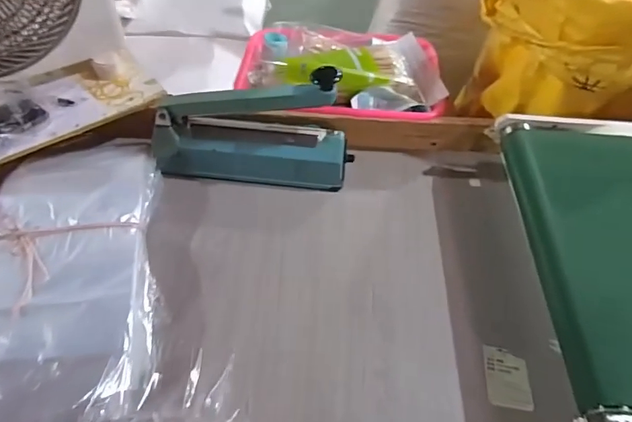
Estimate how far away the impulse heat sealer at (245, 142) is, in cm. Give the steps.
Endpoints: (152, 156), (343, 133)
Real size: about 29.5 cm
Size in pixels = sqrt((343 - 152)^2 + (156 - 133)^2) = 192 px
Focal length: about 450 px
Distance = focal length * real size / size in pixels = 450 * 29.5 / 192 = 69.1 cm
